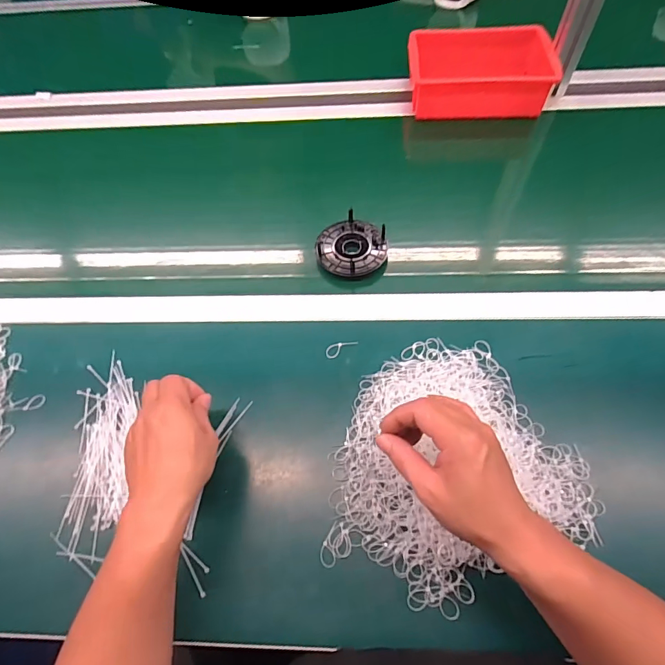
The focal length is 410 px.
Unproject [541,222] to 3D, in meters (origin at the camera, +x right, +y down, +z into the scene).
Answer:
(1.072, -0.563, 2.078)

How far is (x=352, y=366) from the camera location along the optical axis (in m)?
0.502

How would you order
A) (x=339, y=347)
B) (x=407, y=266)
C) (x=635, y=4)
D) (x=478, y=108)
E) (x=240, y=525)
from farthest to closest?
(x=635, y=4) → (x=478, y=108) → (x=407, y=266) → (x=339, y=347) → (x=240, y=525)

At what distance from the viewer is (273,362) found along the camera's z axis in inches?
20.15

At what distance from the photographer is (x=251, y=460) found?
0.455 metres

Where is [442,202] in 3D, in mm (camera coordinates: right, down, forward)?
(264, -310, 970)

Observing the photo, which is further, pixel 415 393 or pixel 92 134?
pixel 92 134

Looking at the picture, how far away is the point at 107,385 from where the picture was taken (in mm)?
509

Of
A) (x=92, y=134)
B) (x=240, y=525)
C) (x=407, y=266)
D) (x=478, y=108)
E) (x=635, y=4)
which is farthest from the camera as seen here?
(x=635, y=4)

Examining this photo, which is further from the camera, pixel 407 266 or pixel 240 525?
pixel 407 266

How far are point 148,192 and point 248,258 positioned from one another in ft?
2.071

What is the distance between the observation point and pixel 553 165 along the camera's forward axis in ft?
5.538

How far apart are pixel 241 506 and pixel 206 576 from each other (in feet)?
0.228

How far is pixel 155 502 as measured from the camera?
0.338m

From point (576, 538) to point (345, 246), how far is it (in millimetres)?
437

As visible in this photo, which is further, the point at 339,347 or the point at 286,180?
the point at 286,180

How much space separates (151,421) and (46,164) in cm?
83.3

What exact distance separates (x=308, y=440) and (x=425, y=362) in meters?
0.166

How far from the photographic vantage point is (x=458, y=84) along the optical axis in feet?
2.212

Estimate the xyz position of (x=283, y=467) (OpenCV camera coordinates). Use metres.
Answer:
(-0.054, 0.148, 0.448)

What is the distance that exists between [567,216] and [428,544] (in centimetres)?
196.7

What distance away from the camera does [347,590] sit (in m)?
0.388

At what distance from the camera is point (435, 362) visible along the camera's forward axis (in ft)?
1.601
